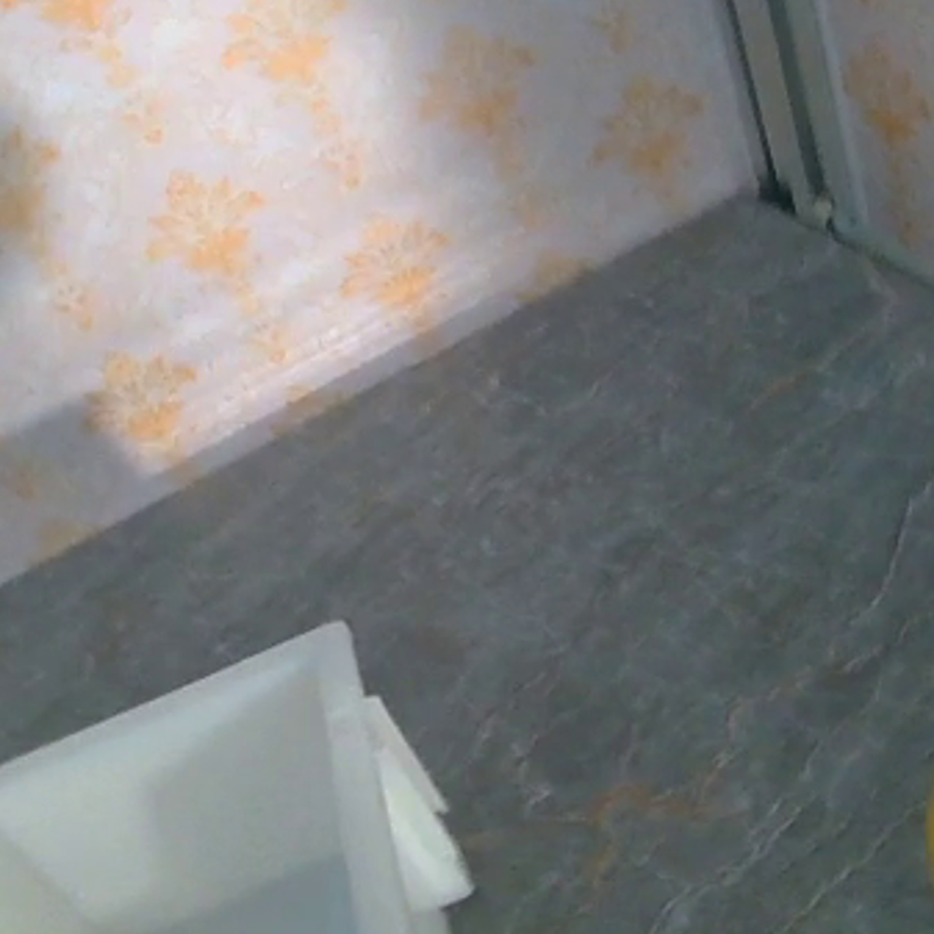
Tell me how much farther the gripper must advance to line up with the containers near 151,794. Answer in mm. 145 millimeters
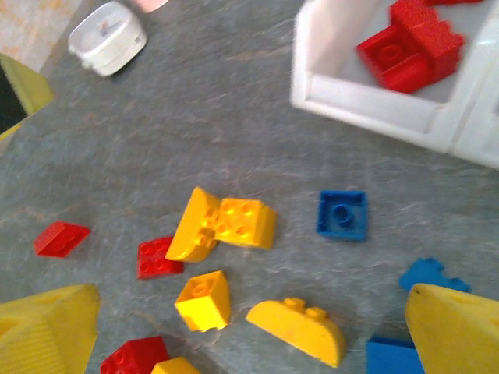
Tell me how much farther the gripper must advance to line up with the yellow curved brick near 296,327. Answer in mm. 63 millimeters
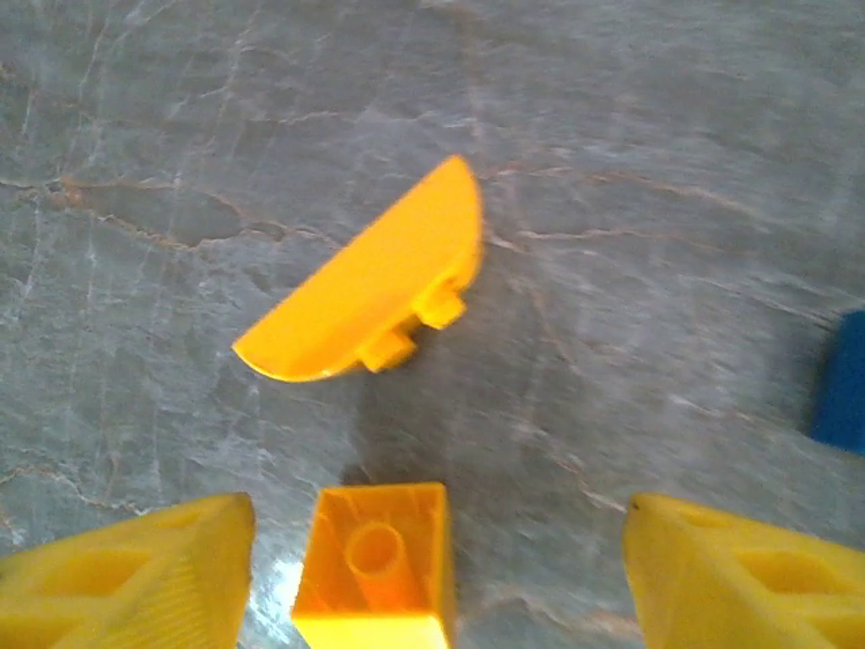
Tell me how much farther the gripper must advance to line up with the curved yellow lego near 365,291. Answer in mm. 34 millimeters
